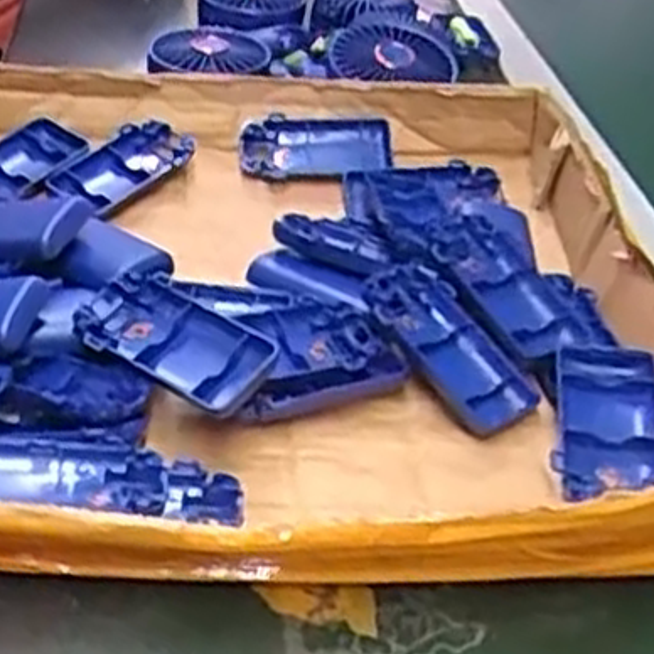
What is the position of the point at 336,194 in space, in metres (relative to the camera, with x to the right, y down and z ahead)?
(0.006, -0.080, 0.676)

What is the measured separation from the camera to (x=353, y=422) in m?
0.525

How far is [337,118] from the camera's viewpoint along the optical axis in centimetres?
69.5

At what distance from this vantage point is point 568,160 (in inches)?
25.44

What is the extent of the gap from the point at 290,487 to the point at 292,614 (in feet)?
0.207

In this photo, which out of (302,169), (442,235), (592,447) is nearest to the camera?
(592,447)

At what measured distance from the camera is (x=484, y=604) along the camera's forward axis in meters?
0.459

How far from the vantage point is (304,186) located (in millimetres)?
677

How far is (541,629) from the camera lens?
0.456m

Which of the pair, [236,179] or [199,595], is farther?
[236,179]

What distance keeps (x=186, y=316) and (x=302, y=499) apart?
9.8 centimetres

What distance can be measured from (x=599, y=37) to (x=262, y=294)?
2.622 feet

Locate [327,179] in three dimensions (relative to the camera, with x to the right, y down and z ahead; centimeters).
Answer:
(0.1, -9.0, 68.2)

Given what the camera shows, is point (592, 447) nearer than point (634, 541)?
No

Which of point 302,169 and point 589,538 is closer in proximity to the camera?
point 589,538

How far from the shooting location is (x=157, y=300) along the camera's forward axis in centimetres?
52.0

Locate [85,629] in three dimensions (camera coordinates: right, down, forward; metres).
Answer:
(-0.091, 0.113, 0.427)

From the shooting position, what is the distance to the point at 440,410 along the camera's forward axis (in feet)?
1.773

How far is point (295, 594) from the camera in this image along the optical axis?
1.471 feet

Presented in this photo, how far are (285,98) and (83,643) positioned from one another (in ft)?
1.265

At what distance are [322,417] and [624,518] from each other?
0.146 metres

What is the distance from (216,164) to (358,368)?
21.5 cm

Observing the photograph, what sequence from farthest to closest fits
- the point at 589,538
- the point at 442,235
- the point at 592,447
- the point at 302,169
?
the point at 302,169 > the point at 442,235 > the point at 592,447 > the point at 589,538
